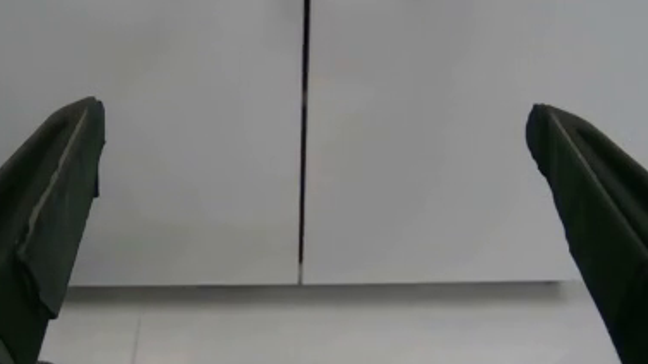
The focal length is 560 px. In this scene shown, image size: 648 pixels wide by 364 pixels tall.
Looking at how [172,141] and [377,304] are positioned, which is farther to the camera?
[377,304]

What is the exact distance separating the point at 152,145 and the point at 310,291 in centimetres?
34.3

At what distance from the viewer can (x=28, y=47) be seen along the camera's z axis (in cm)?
36.1

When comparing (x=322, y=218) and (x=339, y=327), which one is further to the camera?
(x=339, y=327)

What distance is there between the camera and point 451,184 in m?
0.489

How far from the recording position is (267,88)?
0.396 meters

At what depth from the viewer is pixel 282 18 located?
0.349 m

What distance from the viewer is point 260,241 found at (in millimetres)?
558

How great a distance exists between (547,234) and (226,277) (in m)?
0.327

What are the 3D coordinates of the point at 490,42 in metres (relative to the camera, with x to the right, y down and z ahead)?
(0.107, -0.091, 0.366)

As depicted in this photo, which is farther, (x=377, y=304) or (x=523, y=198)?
(x=377, y=304)

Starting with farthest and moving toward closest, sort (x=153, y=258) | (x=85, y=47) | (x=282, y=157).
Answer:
(x=153, y=258)
(x=282, y=157)
(x=85, y=47)

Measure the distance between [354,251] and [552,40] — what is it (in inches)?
11.37

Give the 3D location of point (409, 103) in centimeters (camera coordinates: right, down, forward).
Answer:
(6.1, -5.6, 40.8)

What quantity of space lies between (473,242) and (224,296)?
1.044 ft

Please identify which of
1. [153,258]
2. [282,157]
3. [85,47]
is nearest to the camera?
[85,47]

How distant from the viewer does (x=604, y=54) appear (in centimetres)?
37.7

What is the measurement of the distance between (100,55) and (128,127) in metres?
0.072

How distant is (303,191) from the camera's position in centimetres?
49.5

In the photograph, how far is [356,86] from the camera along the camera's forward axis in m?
0.394

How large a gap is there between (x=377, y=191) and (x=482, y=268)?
186 millimetres

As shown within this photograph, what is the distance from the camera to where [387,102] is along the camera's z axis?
16.03 inches

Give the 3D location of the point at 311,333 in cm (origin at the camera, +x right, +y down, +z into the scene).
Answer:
(-1.6, 18.1, 69.2)
